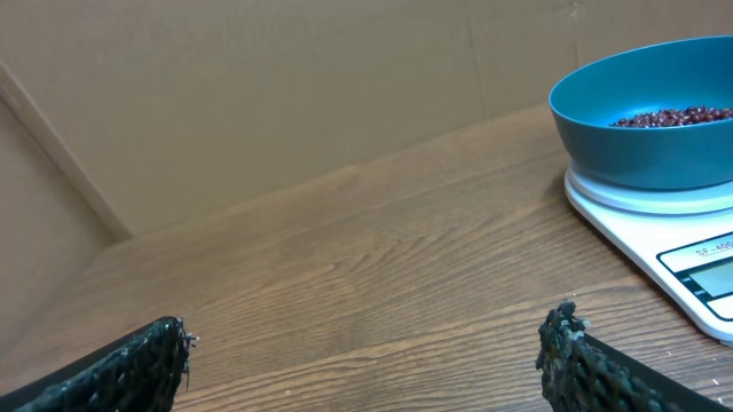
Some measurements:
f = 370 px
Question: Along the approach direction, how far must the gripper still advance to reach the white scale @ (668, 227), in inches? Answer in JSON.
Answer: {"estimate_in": 6.4}

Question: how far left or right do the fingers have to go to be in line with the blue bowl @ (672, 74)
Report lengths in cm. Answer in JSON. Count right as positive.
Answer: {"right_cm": 28.1}

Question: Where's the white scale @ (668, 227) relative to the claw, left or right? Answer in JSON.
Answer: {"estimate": "right"}

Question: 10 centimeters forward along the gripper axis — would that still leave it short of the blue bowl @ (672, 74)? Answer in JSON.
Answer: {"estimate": true}

